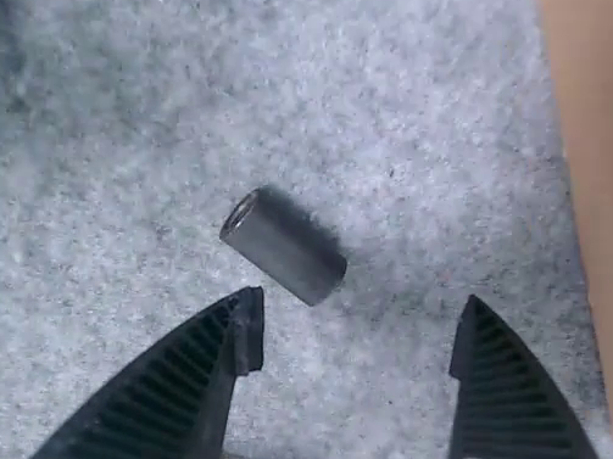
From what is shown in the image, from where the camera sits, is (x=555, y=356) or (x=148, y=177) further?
(x=555, y=356)

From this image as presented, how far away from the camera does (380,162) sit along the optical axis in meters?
0.159

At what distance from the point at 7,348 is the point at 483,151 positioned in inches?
6.34

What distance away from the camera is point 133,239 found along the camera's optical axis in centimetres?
16.6

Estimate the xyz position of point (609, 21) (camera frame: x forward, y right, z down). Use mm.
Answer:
(116, 64, -44)

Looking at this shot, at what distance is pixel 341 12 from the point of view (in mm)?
142

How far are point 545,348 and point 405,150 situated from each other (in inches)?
3.50

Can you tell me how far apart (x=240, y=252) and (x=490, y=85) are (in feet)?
0.276

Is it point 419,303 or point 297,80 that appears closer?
point 297,80

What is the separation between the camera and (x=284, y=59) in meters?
0.146

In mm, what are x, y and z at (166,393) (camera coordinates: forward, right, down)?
(93, -23, 27)

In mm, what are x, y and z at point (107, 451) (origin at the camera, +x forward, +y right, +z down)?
(79, -28, 31)

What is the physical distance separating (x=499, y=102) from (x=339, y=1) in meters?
0.053

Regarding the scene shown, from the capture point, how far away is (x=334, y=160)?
0.158m

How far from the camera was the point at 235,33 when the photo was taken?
0.143 m

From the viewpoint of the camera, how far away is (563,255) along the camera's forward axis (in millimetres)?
175

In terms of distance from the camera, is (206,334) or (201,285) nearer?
(206,334)

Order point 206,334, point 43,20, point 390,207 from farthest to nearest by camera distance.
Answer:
point 390,207, point 43,20, point 206,334

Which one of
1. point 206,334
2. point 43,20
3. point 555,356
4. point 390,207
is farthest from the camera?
point 555,356

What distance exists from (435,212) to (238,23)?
7.9 centimetres

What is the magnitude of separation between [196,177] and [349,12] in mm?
62

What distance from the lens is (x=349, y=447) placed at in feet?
0.668

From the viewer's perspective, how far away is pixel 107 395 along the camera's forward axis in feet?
0.293
